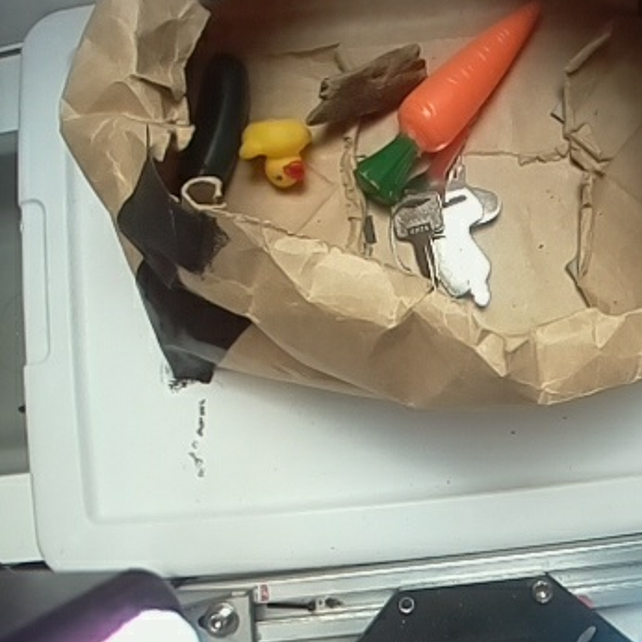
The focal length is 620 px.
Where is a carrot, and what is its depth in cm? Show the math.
Location: (436, 112)
Opposite edges: (429, 76), (473, 118)
Span in pixels = √((473 − 429)² + (118 − 76)²) = 61 px
True span ≈ 2.8 cm
Depth = focal length × true span / span in pixels = 620 × 2.8 / 61 = 28.5 cm
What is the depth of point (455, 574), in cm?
28.1
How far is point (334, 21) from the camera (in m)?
0.296
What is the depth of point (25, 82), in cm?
30.5
